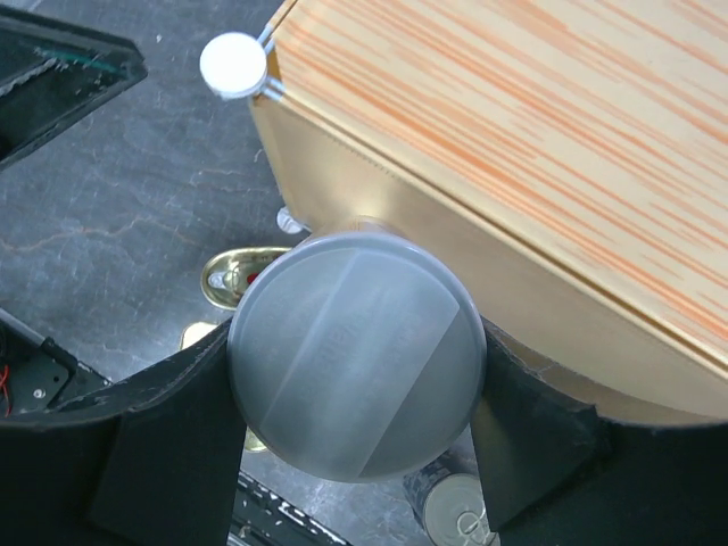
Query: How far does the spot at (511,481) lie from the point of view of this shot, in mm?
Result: 97 mm
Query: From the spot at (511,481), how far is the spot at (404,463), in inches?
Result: 1.1 in
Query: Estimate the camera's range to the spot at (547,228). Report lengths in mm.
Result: 241 mm
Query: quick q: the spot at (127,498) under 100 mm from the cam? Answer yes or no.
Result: Yes
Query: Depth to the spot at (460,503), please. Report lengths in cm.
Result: 41.3 cm
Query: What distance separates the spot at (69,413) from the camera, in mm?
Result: 69 mm
